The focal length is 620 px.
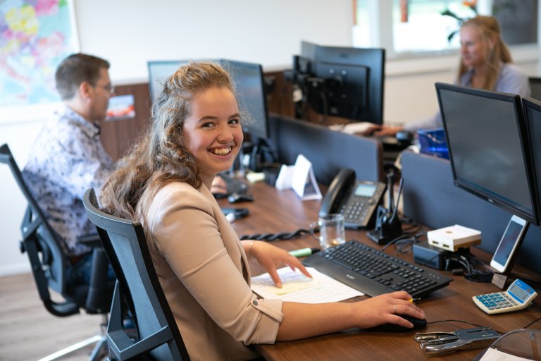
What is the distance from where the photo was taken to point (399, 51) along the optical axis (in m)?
5.16

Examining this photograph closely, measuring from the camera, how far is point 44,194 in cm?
255

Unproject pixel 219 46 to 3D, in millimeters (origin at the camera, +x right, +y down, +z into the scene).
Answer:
(-362, -951, 4410)

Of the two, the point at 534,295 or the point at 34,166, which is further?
the point at 34,166

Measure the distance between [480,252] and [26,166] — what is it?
1.80m

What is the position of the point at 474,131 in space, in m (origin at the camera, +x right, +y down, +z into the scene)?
(0.54, -0.13, 1.66)

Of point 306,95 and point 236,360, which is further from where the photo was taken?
point 306,95

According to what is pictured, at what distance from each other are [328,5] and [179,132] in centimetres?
359

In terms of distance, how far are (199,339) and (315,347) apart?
0.87 feet

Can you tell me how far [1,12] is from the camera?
12.5ft

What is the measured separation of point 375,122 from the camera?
9.69ft

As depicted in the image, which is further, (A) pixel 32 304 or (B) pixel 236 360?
(A) pixel 32 304

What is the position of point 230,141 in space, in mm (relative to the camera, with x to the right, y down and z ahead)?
(-94, -92, 1469)

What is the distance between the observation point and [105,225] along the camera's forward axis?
1.28 meters

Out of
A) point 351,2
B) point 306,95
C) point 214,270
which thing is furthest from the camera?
point 351,2

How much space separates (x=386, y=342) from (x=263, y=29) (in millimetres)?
3524

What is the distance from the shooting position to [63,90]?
2.78 meters

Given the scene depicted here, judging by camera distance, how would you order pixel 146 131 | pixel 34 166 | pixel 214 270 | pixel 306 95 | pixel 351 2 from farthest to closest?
pixel 351 2 > pixel 306 95 > pixel 34 166 > pixel 146 131 > pixel 214 270

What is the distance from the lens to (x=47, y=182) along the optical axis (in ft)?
8.34

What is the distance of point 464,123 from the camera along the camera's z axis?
5.57 feet

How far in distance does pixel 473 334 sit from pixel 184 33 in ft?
11.3

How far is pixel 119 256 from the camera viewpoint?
4.59 feet

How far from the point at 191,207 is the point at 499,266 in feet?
2.68
